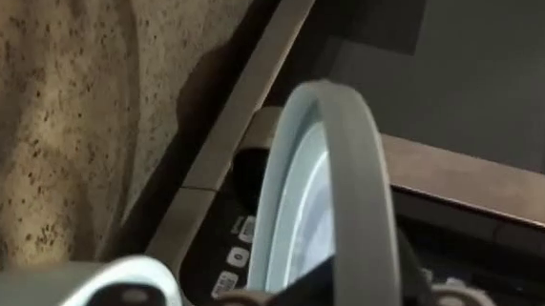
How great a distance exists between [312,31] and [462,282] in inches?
8.12

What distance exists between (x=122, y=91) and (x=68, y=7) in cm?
7.2

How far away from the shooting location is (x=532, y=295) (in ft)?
1.158

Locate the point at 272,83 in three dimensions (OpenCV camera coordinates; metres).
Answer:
(0.000, -0.044, 0.448)

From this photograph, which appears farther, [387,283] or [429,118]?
[429,118]

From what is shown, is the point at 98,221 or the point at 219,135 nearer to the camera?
the point at 98,221

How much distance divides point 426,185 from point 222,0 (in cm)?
19.7

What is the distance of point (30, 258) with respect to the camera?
0.311m

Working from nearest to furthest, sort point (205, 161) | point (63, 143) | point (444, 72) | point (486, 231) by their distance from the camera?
point (63, 143)
point (486, 231)
point (205, 161)
point (444, 72)

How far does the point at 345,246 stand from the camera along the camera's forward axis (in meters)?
0.135

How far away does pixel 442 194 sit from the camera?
347mm

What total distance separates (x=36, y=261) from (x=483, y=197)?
0.215 meters

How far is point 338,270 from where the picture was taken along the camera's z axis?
131 millimetres

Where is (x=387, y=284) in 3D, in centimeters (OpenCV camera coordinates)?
(2.1, 2.4, 12.8)

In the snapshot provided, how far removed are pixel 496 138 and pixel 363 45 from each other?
0.109 meters

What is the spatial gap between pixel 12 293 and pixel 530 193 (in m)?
0.248

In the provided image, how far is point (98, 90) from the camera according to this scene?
0.336 meters

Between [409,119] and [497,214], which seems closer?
[497,214]

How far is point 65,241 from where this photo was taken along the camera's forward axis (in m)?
0.339

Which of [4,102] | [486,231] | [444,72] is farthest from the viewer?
[444,72]

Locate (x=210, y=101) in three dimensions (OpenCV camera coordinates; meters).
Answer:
(-0.043, -0.035, 0.487)

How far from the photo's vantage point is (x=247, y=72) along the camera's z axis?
1.509 ft

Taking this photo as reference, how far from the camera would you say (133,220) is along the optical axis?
0.410 meters
